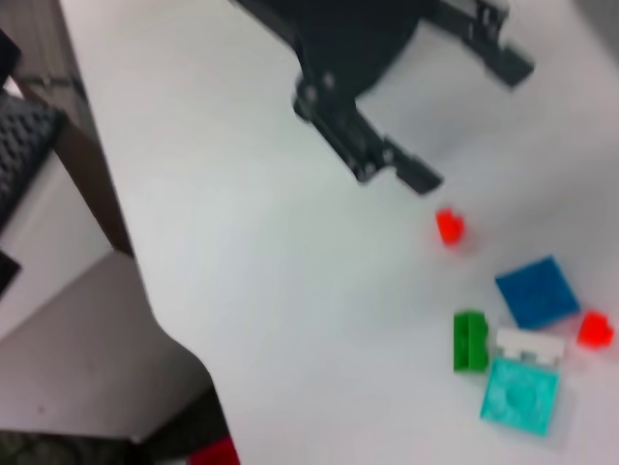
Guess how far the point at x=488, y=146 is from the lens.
355 mm.
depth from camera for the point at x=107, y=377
841 mm.
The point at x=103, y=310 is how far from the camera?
719 mm.
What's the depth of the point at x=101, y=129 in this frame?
460 mm.
